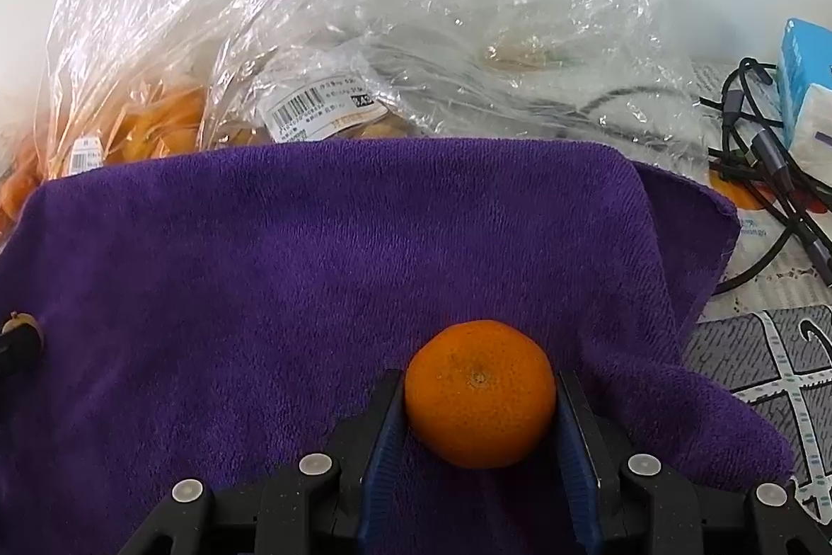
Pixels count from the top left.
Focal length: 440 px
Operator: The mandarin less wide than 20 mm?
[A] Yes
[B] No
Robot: B
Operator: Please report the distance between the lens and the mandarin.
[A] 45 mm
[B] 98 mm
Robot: B
